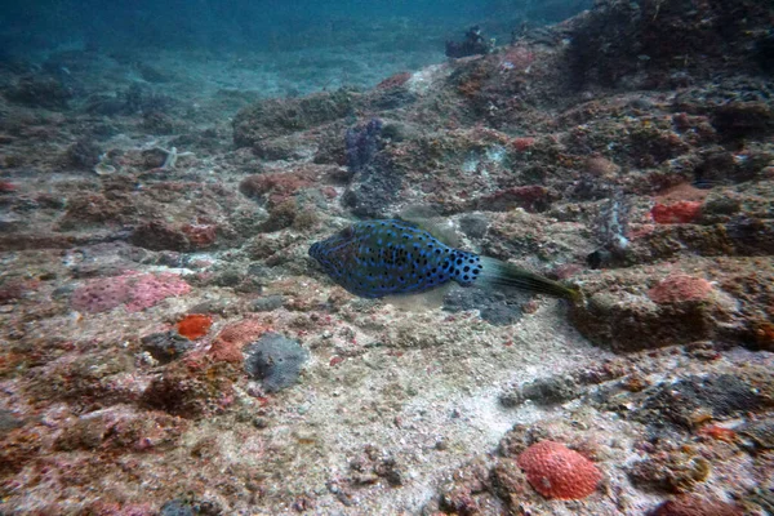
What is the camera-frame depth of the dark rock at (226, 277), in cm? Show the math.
Opposite edges: (215, 278), (242, 277)
Real span across the view ~ 35.4 cm
Apparent span = sqrt((242 - 215)**2 + (278 - 277)**2) = 27 px
Focal length ~ 360 px
Distance from the camera = focal length * real span / apparent span = 360 * 35.4 / 27 = 472.0 cm
